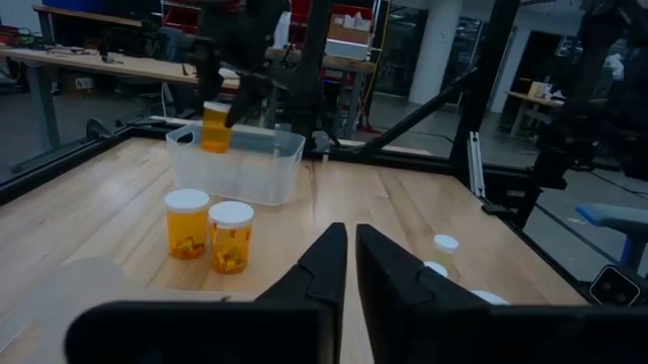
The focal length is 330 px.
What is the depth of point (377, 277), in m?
0.080
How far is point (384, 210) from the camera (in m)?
0.558
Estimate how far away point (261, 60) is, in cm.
46.0
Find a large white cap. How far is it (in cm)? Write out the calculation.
Position in the image: (447, 243)
Opposite edges: (433, 240), (458, 246)
Size in the image = sqrt((458 - 433)^2 + (246 - 240)^2) = 26 px
Actual size ≈ 2.7 cm
Depth = focal length * actual size / size in the image = 330 * 2.7 / 26 = 34.3 cm
